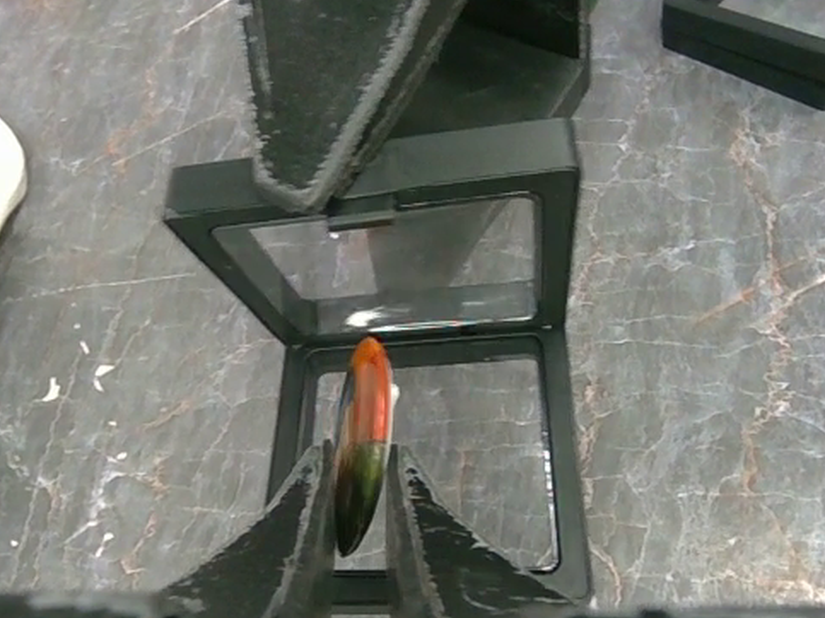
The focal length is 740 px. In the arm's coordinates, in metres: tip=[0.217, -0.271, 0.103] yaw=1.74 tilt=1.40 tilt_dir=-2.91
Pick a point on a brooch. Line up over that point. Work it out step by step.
Brooch: at (368, 402)
Where the gripper would land: (362, 464)
Error right in the picture ≈ 0.004 m
Error up in the picture ≈ 0.008 m
Picture right, in the arm's axes = (cos(yaw), sin(yaw)) = (cos(1.74), sin(1.74)) = (-0.168, 0.986)
Picture up, in the arm's axes = (-sin(yaw), cos(yaw)) = (-0.986, -0.168)
Move = error right * picture right + error up * picture up = 0.004 * (-0.168, 0.986) + 0.008 * (-0.986, -0.168) = (-0.009, 0.003) m
New position = tip + move = (0.217, -0.271) + (-0.009, 0.003) = (0.208, -0.268) m
Length of the move = sqrt((-0.009)^2 + 0.003^2) = 0.009 m
Lined up before moving (within 0.02 m)? 0.009 < 0.02, so yes
